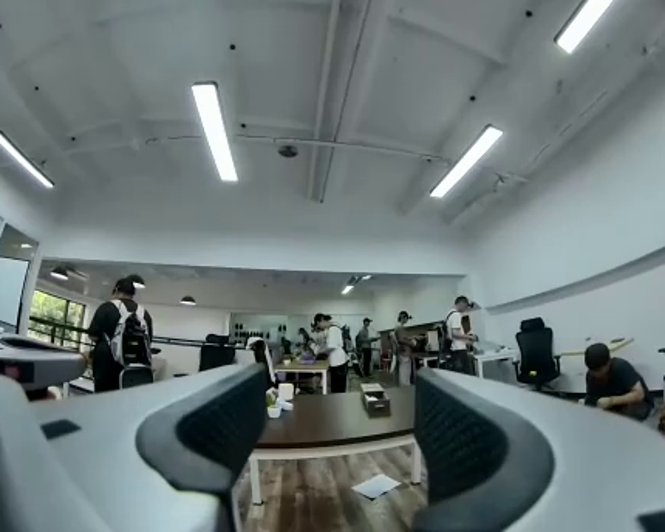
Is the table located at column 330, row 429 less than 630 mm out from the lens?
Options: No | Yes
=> No
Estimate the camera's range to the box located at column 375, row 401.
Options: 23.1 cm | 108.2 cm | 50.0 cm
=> 108.2 cm
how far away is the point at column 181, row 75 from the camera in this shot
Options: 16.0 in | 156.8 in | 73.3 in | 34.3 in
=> 73.3 in
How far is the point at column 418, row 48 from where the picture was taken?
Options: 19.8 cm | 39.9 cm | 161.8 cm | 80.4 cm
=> 161.8 cm
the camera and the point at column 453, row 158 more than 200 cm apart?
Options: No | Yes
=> Yes
